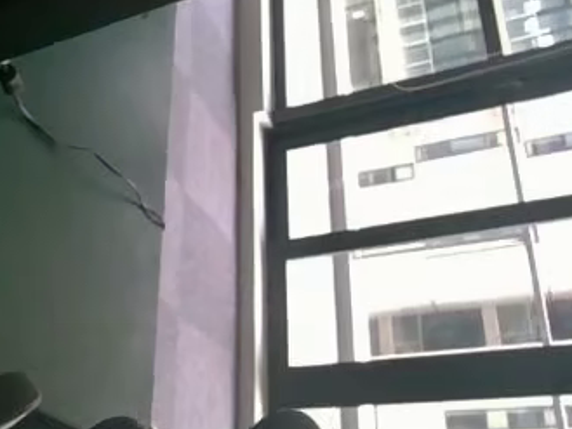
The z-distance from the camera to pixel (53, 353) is 50 cm.
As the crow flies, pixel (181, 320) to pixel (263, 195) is 69 cm.
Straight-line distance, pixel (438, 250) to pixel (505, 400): 51 cm.
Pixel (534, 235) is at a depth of 249 cm.
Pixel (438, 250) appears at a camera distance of 255 cm.
